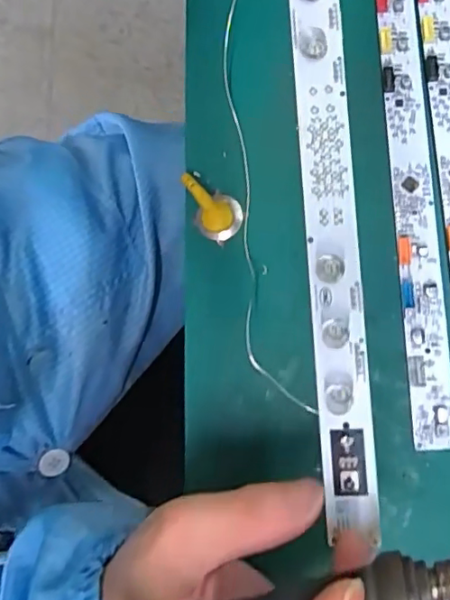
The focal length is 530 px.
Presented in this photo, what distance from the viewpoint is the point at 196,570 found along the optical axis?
231 millimetres

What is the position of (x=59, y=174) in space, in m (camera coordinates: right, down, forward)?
(-0.130, -0.107, 0.462)

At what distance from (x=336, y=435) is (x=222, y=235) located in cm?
12.3

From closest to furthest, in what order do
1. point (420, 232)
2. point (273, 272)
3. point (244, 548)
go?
point (244, 548) < point (420, 232) < point (273, 272)

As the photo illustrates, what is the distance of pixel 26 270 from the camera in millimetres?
436

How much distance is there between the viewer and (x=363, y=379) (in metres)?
0.22

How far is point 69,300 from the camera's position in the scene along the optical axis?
443mm

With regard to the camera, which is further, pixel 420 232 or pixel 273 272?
pixel 273 272

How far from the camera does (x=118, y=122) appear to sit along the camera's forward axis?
0.54 metres

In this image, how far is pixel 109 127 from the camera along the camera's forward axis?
0.54 metres

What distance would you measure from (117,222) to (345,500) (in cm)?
30.9

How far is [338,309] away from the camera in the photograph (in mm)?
217

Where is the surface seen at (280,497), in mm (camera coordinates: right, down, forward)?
(25, 75, 229)

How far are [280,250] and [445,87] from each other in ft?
0.42

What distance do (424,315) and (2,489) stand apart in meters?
0.35

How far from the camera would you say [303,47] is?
0.21 metres

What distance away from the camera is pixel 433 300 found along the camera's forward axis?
0.852ft

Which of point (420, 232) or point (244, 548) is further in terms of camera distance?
point (420, 232)

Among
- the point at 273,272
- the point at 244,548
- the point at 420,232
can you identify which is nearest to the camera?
the point at 244,548

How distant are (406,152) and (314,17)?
9.3cm

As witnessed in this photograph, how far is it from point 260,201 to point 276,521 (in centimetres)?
15.4

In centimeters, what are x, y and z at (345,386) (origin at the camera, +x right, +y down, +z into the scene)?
(5.1, 3.3, 21.9)
